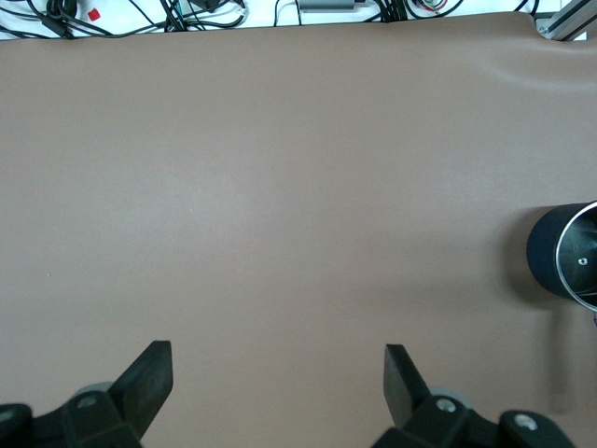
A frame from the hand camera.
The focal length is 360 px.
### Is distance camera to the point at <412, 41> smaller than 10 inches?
No

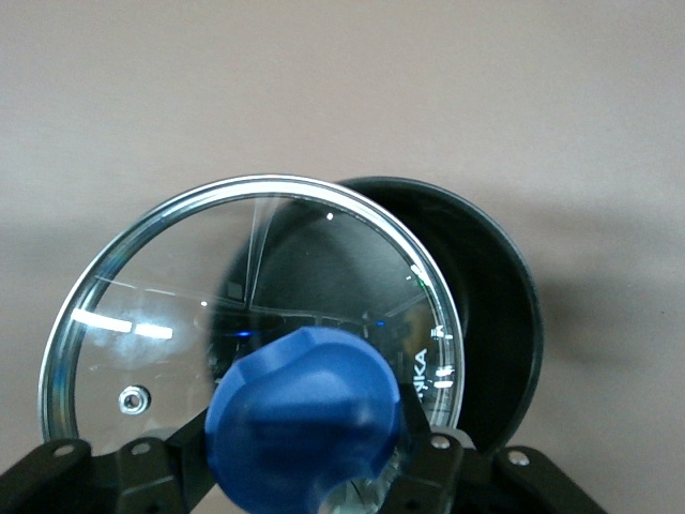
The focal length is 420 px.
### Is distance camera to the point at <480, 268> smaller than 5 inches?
No

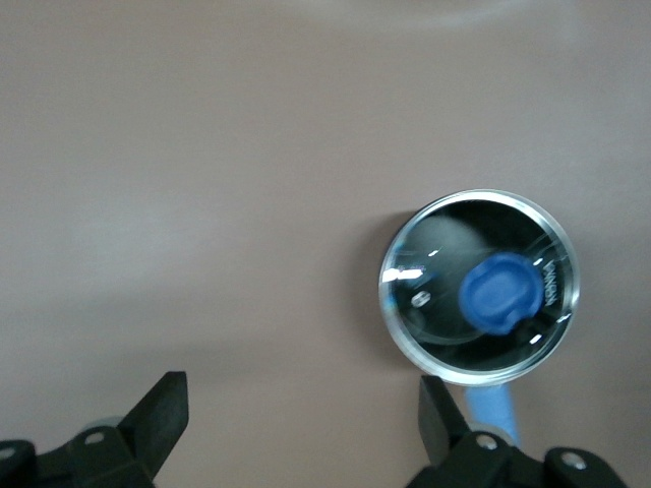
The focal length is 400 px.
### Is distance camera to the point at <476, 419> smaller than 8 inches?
No

